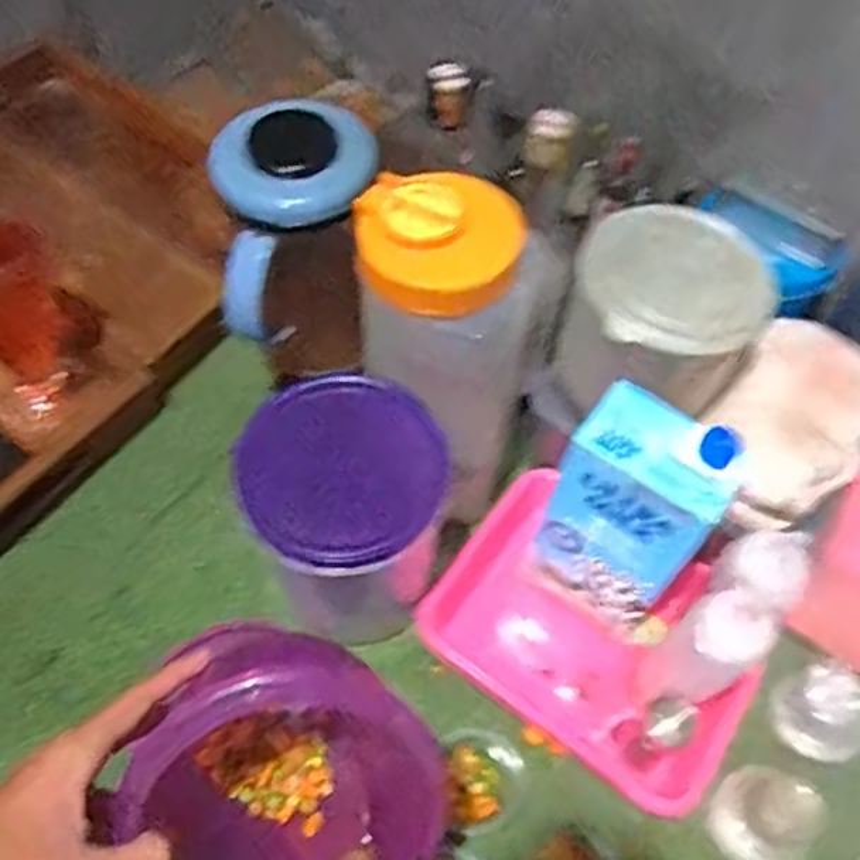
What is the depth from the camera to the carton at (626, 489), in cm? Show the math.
Edges: (730, 428), (594, 611)
Real size across the view ≈ 15.7 cm
Size in pixels = √((730 − 594)² + (611 − 428)²) = 228 px
Focal length ≈ 840 px
Depth = focal length × real size / size in pixels = 840 × 15.7 / 228 = 57.8 cm
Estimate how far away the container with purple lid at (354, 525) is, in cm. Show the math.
Edges: (344, 372), (344, 644)
Real size across the view ≈ 19.1 cm
Size in pixels = 644 − 372 = 272 px
Depth = focal length × real size / size in pixels = 840 × 19.1 / 272 = 59.0 cm
